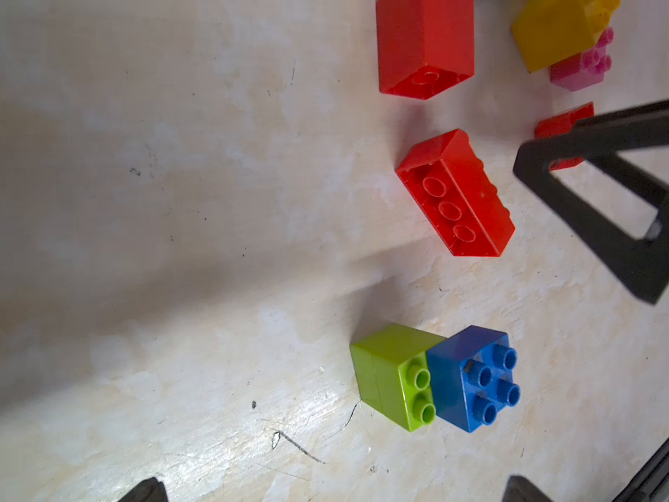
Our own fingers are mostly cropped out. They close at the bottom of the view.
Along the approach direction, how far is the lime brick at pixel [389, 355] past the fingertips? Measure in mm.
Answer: About 71mm along the axis.
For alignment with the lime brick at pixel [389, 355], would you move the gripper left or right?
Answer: The answer is right.
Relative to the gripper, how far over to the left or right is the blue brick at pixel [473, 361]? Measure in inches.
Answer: 2.3in right or so.
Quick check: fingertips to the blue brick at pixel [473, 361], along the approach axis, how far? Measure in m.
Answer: The blue brick at pixel [473, 361] is 0.055m ahead.
